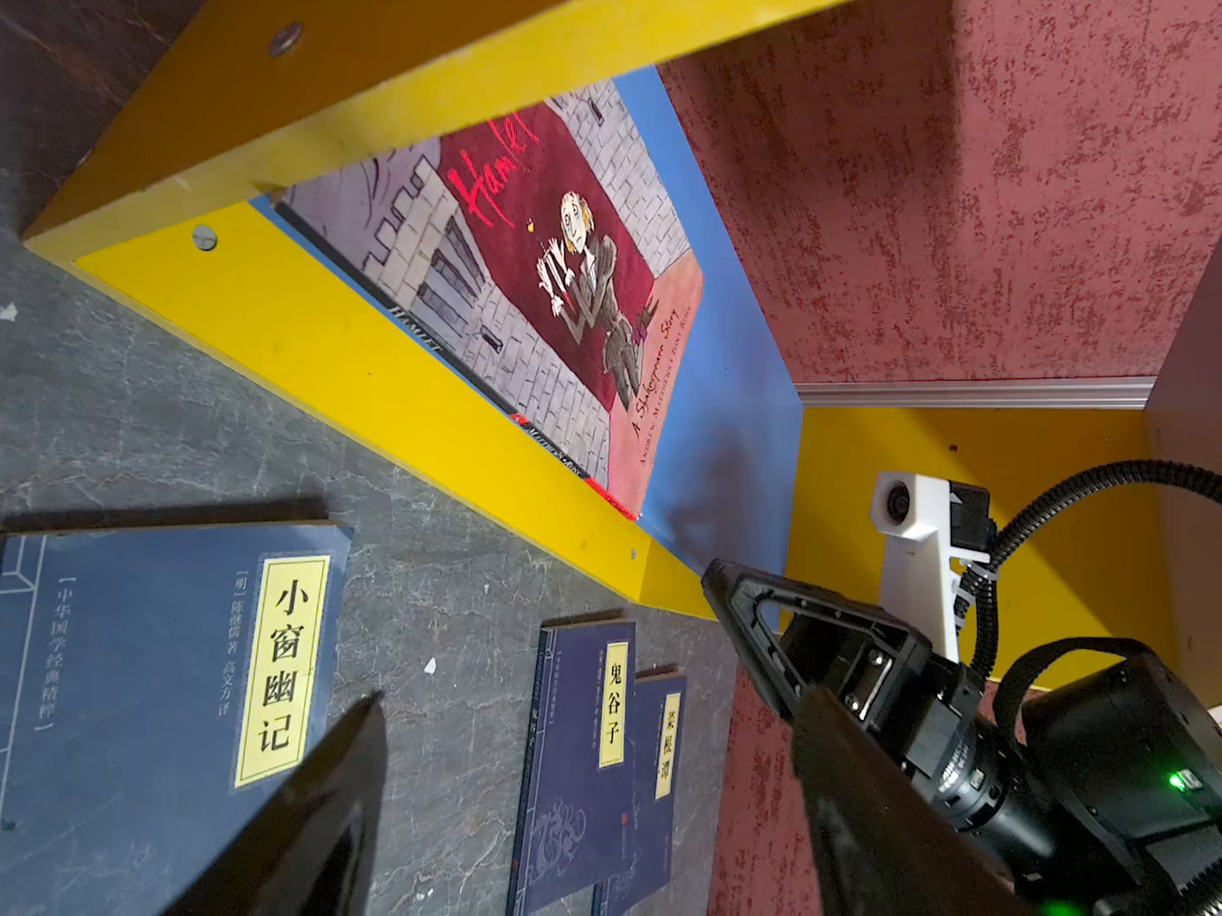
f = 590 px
If the navy book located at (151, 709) were slid sideways to the nearer side edge of the photo, which edge would it reach, right or left? -> left
Someone facing the camera is told to glance toward the navy book. With 12 o'clock straight ahead, should they glance nearer 3 o'clock or 9 o'clock? -> 3 o'clock
